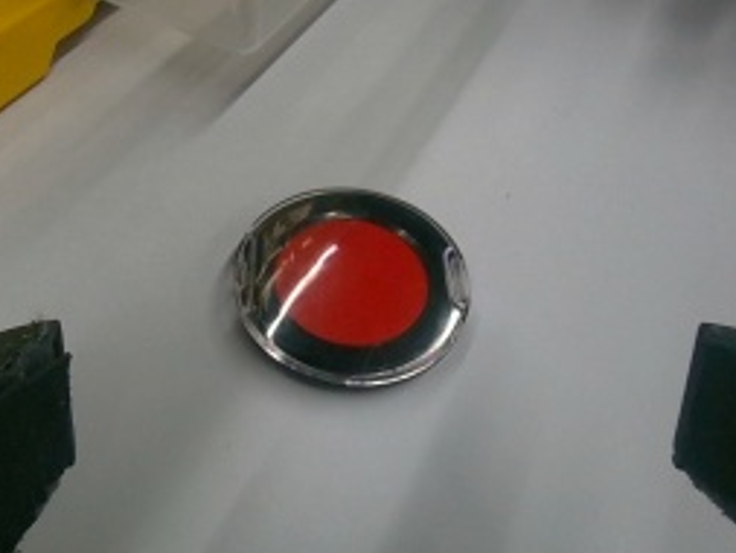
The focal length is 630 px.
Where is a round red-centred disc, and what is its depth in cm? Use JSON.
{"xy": [350, 269], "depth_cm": 16.8}
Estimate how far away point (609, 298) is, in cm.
17.8
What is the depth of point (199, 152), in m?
0.200
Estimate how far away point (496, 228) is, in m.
0.190
